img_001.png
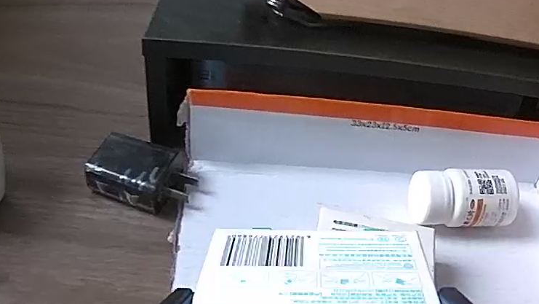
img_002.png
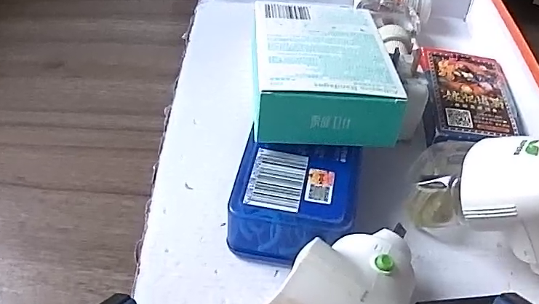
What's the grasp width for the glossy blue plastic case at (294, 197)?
56 mm.
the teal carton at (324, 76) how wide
70 mm.
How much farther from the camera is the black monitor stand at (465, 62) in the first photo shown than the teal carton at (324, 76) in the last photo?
40 mm.
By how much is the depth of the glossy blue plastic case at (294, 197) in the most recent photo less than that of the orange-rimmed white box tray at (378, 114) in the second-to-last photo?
52 mm.
